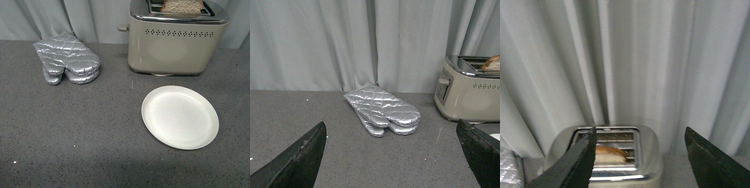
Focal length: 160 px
Input: Please estimate how far pixel [737, 109] lies from the toaster at [650, 150]. Roughly is fine.
Output: 328 mm
Input: Which of these is closer to the viewer: the bread at [609, 154] or pixel [737, 109]?
Output: The bread at [609, 154]
Input: Is the toaster at [650, 150] in excess of 200 mm from the lens? Answer yes or no.
Output: Yes
Input: How far from the camera would you say pixel [522, 113] is? Roughly is fine.
Output: 492 mm
Input: Depth-wise, how much farther is pixel [660, 131] than pixel [595, 86]? Roughly is fine.
Output: 72 mm
